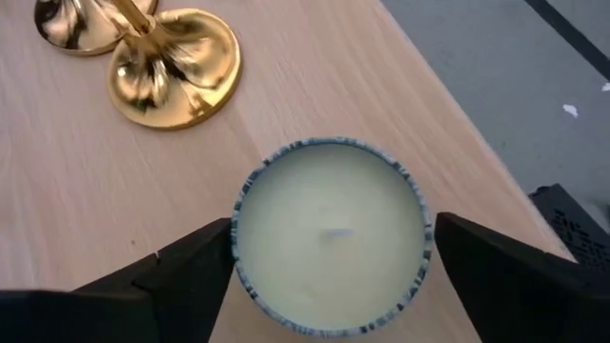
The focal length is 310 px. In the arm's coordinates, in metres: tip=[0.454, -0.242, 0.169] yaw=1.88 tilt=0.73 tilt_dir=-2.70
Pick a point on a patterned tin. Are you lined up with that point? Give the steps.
Patterned tin: at (328, 233)
Where the gripper would land if it went straight down: (336, 226)
Gap right in the image ≈ -0.003 m
Gap up in the image ≈ -0.005 m
Image right, in the arm's axes = (cos(yaw), sin(yaw)) = (cos(1.88), sin(1.88)) = (-0.304, 0.953)
Image up, in the arm's axes = (-sin(yaw), cos(yaw)) = (-0.953, -0.304)
Move = gap right * image right + gap up * image up = -0.003 * (-0.304, 0.953) + (-0.005) * (-0.953, -0.304) = (0.006, -0.001) m
Goal = tip + move = (0.454, -0.242) + (0.006, -0.001) = (0.460, -0.243) m
Distance to move = sqrt(0.006^2 + (-0.001)^2) = 0.006 m
Lined up (within 0.02 m)? 0.006 < 0.02, so yes
